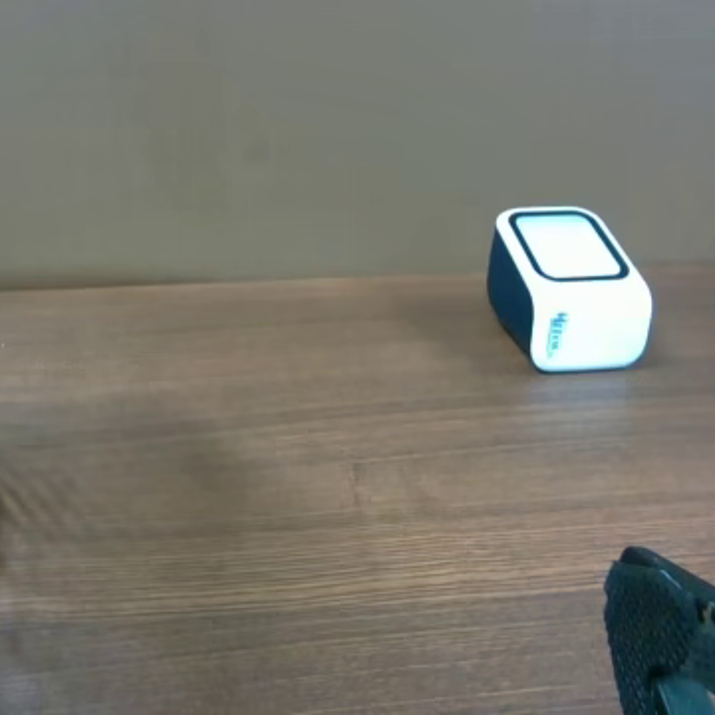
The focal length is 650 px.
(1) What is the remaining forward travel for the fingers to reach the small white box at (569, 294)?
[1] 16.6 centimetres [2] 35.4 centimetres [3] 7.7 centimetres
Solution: 2
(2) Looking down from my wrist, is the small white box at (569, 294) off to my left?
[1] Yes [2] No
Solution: 2
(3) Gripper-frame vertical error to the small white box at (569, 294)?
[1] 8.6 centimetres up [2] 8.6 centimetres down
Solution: 2
